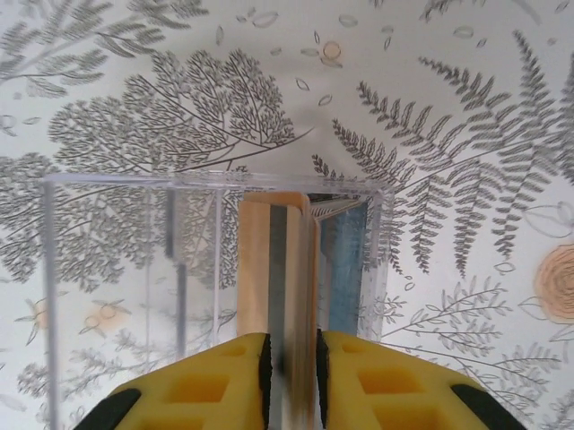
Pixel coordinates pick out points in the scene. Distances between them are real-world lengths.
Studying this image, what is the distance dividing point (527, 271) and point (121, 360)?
0.662ft

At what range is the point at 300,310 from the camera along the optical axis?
0.324ft

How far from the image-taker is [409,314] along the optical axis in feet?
0.55

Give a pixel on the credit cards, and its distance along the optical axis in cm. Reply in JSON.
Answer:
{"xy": [345, 269], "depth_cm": 16.5}

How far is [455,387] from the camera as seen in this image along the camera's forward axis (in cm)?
6.1

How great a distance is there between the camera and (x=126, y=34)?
152 mm

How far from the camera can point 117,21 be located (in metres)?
0.15

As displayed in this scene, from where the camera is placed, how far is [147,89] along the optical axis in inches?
6.09

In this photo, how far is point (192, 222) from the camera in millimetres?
162

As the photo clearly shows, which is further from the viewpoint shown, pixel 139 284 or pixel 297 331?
pixel 139 284

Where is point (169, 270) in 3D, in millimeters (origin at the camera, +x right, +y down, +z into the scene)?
(-57, 27, 165)

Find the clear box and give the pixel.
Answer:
(134,260)

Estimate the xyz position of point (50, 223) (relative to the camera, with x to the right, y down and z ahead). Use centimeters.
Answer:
(-11.1, 0.4, 16.1)

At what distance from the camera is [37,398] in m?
0.17

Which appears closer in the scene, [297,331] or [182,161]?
[297,331]

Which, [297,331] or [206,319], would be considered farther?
[206,319]

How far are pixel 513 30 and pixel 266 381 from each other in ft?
0.57

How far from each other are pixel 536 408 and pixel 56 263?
24.7cm

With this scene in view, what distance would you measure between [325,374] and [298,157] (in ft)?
0.34
